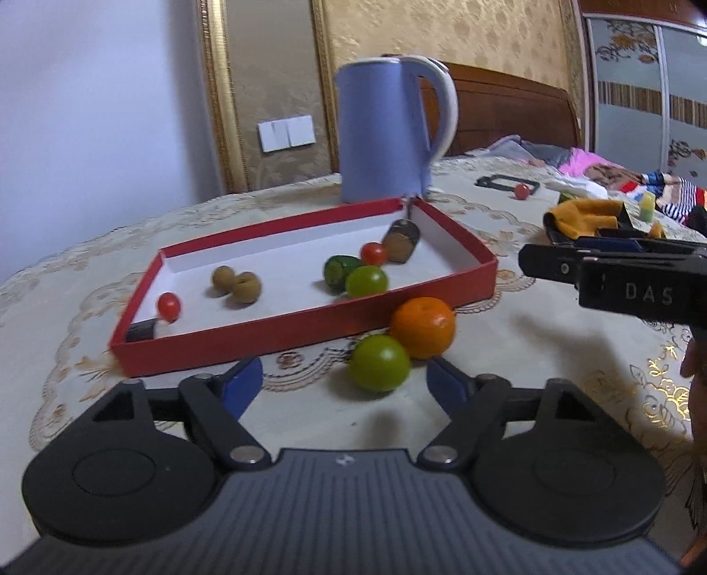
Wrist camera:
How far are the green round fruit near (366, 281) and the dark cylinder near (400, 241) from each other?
7.8cm

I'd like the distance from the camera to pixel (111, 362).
22.7cm

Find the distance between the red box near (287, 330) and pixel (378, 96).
36.4cm

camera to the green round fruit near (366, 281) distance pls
25.3cm

